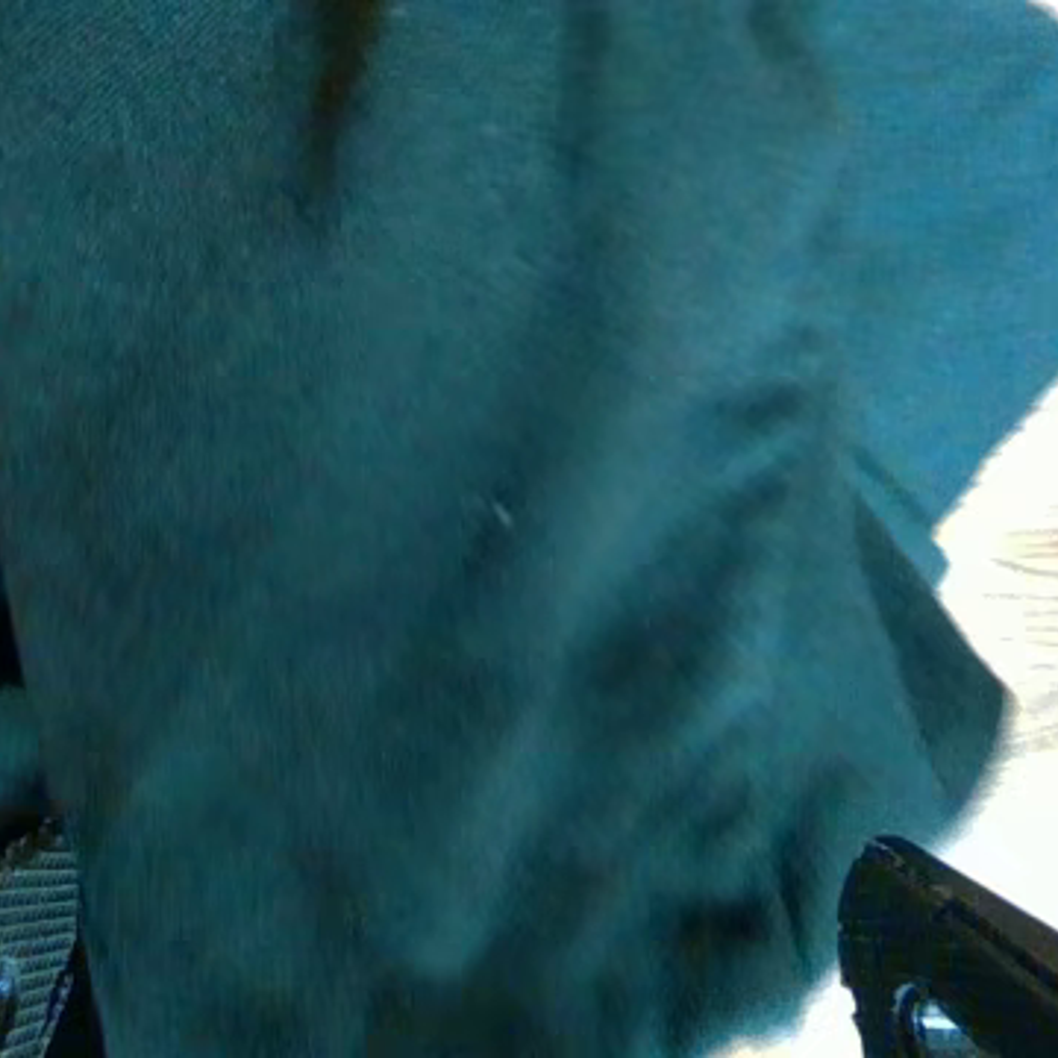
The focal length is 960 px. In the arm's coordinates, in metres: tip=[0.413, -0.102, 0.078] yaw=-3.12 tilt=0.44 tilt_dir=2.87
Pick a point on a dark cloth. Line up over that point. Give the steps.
Dark cloth: at (354, 386)
Where the gripper would land: (430, 816)
Error right in the image ≈ 0.002 m
Error up in the image ≈ 0.039 m
Image right, in the arm's axes = (cos(yaw), sin(yaw)) = (cos(-3.12), sin(-3.12)) = (-1.000, -0.022)
Image up, in the arm's axes = (-sin(yaw), cos(yaw)) = (0.022, -1.000)
Move = error right × image right + error up × image up = 0.002 × (-1.000, -0.022) + 0.039 × (0.022, -1.000) = (-0.001, -0.039) m
New position = tip + move = (0.413, -0.102) + (-0.001, -0.039) = (0.412, -0.141) m
Length of the move = √((-0.001)² + (-0.039)²) = 0.039 m
Lined up before moving (within 0.02 m)? 0.039 ≥ 0.02, so no
